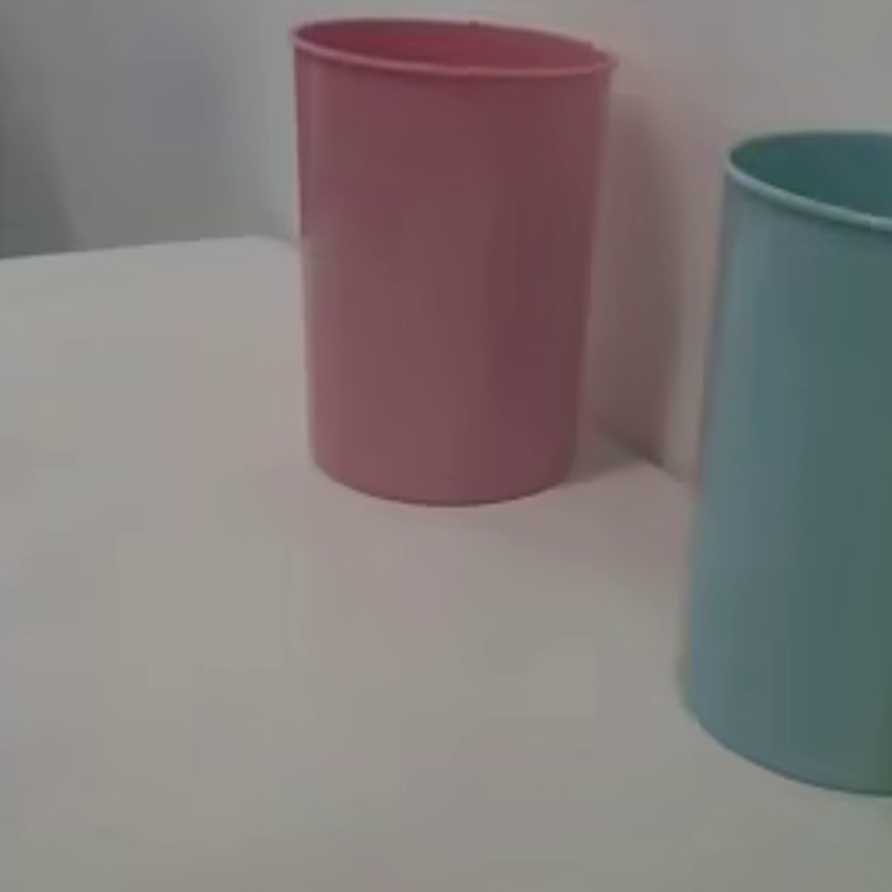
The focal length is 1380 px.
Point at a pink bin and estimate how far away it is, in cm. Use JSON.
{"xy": [446, 211], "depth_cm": 64.8}
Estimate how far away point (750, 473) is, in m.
0.50
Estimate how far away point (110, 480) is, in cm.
71.1
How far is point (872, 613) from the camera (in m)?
0.49
